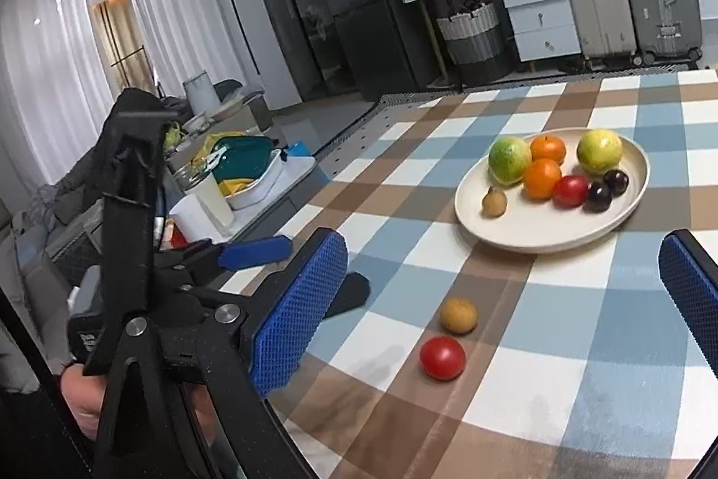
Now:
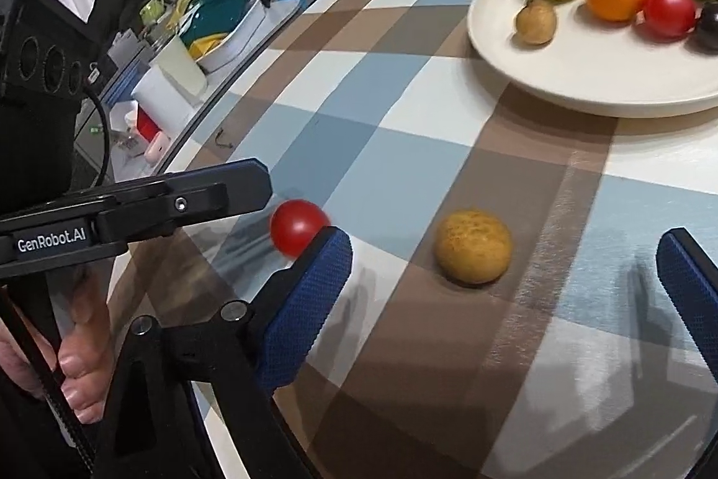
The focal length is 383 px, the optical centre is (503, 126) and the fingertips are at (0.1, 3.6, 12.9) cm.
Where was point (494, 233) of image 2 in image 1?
[468, 306]
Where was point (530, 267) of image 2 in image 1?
[487, 326]
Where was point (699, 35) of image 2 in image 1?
[589, 202]
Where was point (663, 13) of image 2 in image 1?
[567, 192]
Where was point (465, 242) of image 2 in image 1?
[454, 309]
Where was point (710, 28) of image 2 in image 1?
[594, 198]
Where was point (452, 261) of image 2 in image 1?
[448, 320]
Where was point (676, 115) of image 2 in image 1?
[568, 249]
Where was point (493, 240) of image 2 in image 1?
[468, 309]
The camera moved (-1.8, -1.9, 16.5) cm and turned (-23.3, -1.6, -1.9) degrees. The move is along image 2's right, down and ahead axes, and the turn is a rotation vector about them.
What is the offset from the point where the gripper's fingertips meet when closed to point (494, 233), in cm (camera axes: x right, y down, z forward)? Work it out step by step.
In image 1: (468, 306)
Lens distortion: too large to triangulate
Depth ~ 13.7 cm
Right of the camera = (x - centre x) * depth / focal length = (494 - 503) * 13.7 / 383 = -0.3 cm
Down from the camera = (y - centre y) * depth / focal length = (233 - 126) * 13.7 / 383 = 3.8 cm
From the fingertips = (right, down, depth) - fingertips = (-0.3, 3.8, 13.7) - (0.1, 3.6, 12.9) = (-0.4, 0.2, 0.8) cm
Between the fingers? maybe
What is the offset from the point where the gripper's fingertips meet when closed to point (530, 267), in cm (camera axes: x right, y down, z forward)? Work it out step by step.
In image 1: (487, 326)
Lens distortion: too large to triangulate
Depth ~ 14.4 cm
Right of the camera ~ 1.1 cm
Down from the camera ~ 5.6 cm
From the fingertips = (right, down, depth) - fingertips = (1.1, 5.6, 14.4) - (0.1, 3.6, 12.9) = (1.0, 2.0, 1.5) cm
Between the fingers? no
